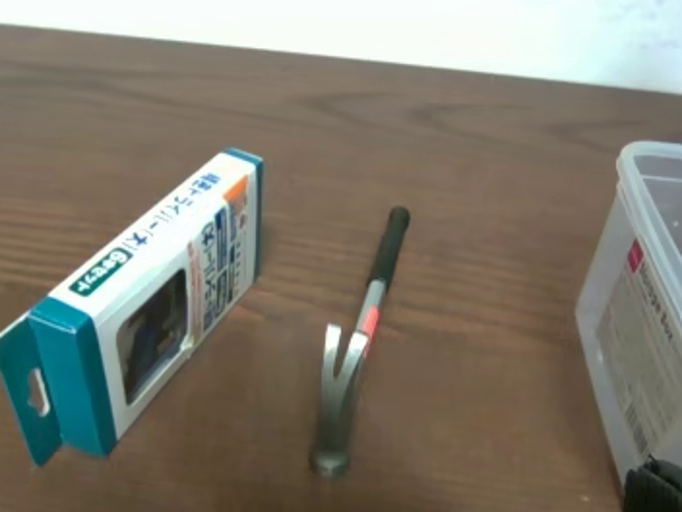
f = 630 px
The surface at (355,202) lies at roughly 420 mm from the camera.
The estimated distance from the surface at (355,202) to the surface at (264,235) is 71 mm.
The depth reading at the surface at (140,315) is 242 mm.
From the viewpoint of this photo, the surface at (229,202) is 281 mm away.
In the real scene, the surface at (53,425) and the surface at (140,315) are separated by 57 mm, point to point.
